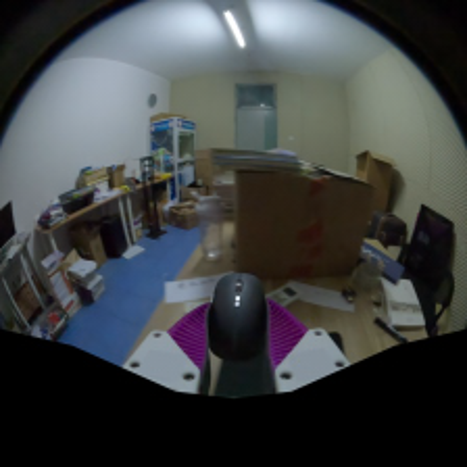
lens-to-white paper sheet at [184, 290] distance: 19 inches
